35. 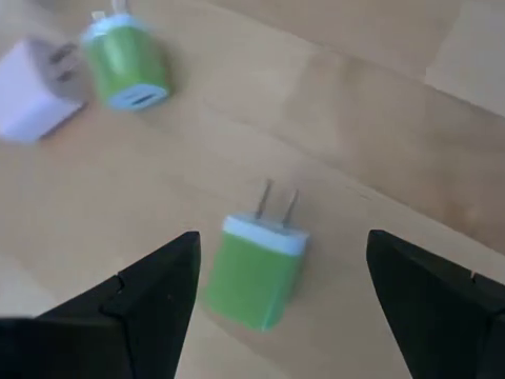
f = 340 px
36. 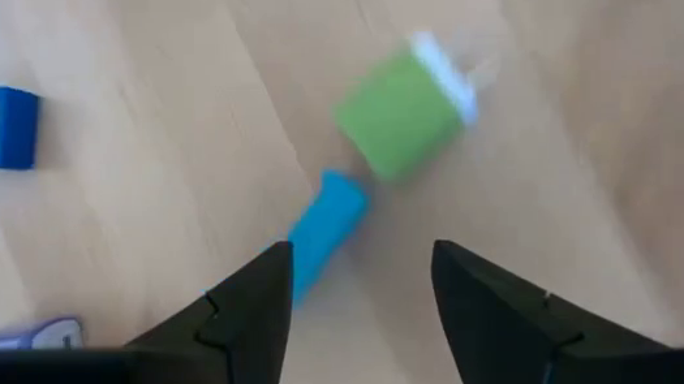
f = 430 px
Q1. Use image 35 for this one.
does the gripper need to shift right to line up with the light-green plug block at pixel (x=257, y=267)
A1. No.

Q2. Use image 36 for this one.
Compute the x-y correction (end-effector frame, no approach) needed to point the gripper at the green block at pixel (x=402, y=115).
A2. Right 1.2 cm, up 3.1 cm.

